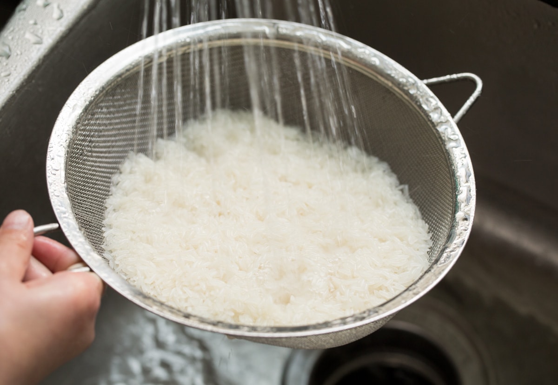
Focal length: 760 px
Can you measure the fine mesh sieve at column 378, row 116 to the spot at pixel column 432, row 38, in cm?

~5.4cm.

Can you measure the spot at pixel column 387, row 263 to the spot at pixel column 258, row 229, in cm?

~6.1cm.

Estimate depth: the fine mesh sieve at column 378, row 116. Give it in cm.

~38.1cm.

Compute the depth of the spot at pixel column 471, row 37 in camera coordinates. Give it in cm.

~39.0cm.

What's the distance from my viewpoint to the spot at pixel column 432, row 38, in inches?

~15.6in.

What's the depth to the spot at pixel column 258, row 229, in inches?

~13.8in.

